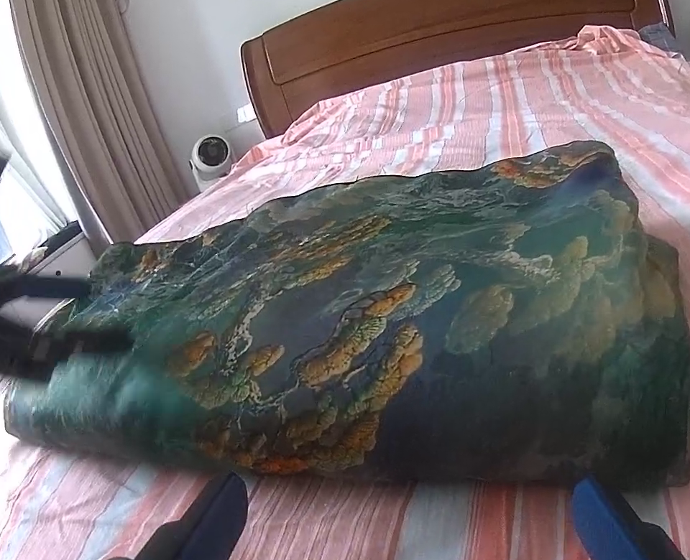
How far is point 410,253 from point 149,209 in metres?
2.427

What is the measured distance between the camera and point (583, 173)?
235mm

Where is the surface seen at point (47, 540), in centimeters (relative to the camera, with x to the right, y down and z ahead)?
(-21.8, 16.4, 21.8)

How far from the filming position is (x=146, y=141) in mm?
2305

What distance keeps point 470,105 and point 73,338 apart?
1.274 metres

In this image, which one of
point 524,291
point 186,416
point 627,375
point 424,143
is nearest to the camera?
point 627,375

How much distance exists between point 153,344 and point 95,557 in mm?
132

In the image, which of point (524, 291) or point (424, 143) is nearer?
point (524, 291)

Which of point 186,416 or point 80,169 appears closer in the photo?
point 186,416

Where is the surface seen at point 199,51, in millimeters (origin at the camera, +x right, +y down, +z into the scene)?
(-821, -1271, 2112)

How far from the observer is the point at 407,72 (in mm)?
1691

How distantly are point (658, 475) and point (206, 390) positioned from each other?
7.41 inches

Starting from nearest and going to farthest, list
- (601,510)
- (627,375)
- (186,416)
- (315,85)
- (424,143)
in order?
1. (601,510)
2. (627,375)
3. (186,416)
4. (424,143)
5. (315,85)

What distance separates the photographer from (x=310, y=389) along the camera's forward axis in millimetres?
163

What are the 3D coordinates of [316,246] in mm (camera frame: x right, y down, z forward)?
(-16, -19, 253)

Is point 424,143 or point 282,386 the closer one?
point 282,386

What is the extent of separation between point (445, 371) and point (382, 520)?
0.232 ft

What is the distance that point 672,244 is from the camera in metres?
0.263

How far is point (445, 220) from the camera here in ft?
0.797

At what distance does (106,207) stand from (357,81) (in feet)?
4.553

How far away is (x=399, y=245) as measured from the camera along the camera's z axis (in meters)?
0.217

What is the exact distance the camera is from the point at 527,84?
4.027ft

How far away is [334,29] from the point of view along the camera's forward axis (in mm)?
1746
